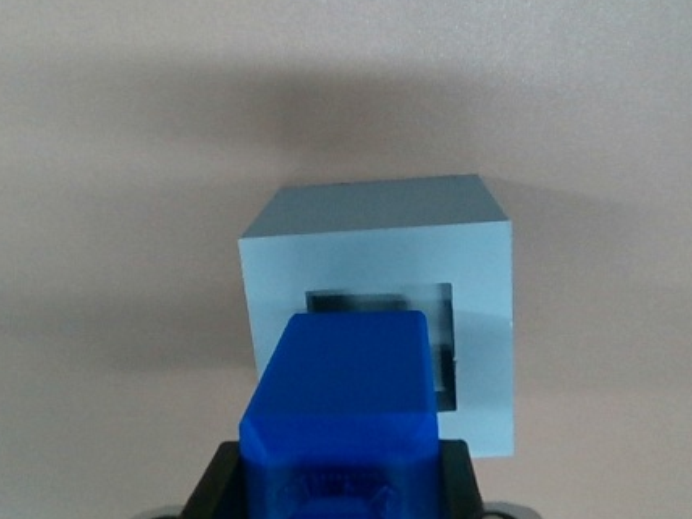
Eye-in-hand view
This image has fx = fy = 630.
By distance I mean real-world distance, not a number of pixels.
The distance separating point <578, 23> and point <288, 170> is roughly 139 millimeters.
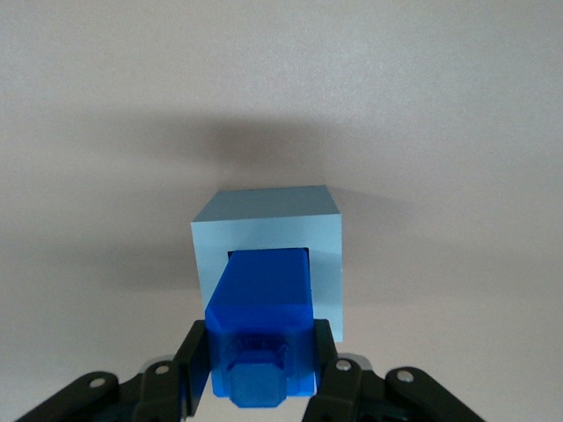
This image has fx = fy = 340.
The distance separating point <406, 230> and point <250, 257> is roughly 154 millimeters.
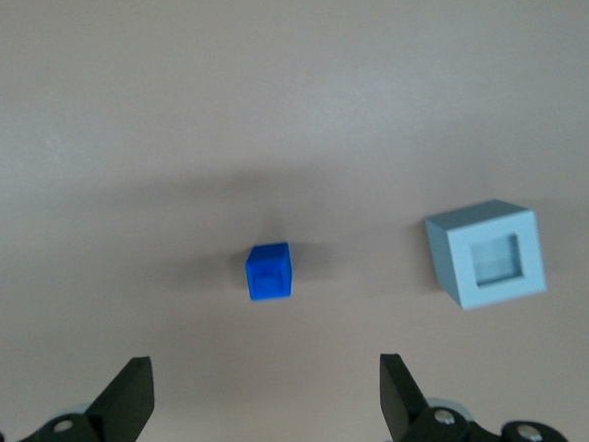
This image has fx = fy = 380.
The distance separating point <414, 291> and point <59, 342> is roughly 482 millimeters.
